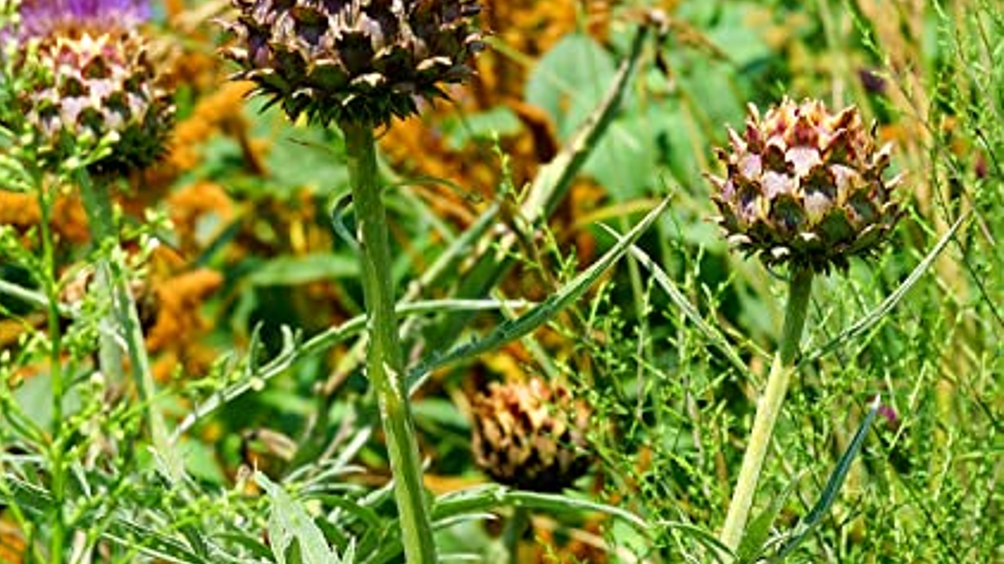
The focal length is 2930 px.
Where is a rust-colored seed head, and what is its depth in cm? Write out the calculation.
Position in the image: (805, 186)
Edges: (719, 158), (898, 210)
Span in pixels = √((898 − 719)² + (210 − 158)²) = 186 px
True span ≈ 7.1 cm
Depth = focal length × true span ÷ span in pixels = 2930 × 7.1 ÷ 186 = 111.8 cm
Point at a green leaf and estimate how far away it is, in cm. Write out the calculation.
Position in the image: (538, 310)
Edges: (410, 386), (669, 198)
Span in pixels = √((669 − 410)² + (386 − 198)²) = 320 px
True span ≈ 11.5 cm
Depth = focal length × true span ÷ span in pixels = 2930 × 11.5 ÷ 320 = 105.3 cm
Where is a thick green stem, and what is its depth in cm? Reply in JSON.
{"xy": [764, 422], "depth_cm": 109.7}
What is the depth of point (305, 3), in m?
1.101
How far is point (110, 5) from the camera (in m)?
1.418
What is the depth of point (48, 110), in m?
1.315
